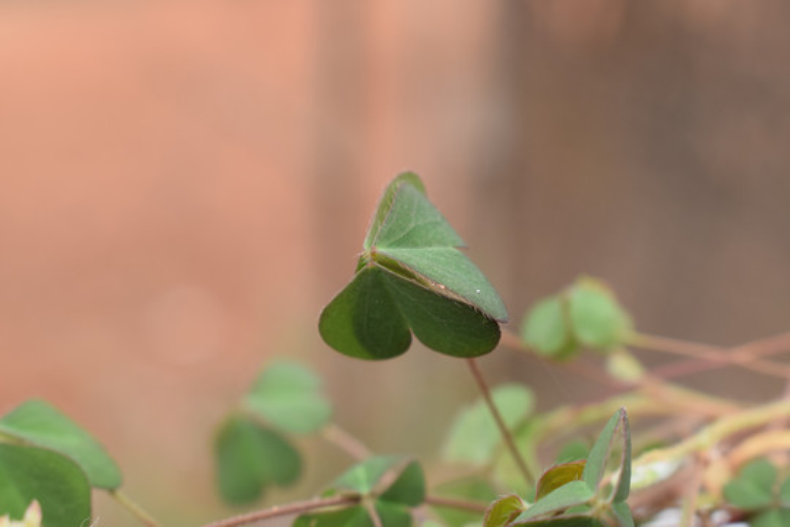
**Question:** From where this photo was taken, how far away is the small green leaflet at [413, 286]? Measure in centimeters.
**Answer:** 10.7 cm

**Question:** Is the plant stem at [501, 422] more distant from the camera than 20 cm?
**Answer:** No

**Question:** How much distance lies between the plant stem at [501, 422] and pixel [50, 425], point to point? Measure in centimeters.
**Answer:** 4.2 cm

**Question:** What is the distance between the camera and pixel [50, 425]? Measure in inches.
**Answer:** 4.8 in

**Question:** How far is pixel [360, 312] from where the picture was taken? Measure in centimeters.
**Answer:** 10.9 cm

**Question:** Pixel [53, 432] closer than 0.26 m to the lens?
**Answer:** Yes

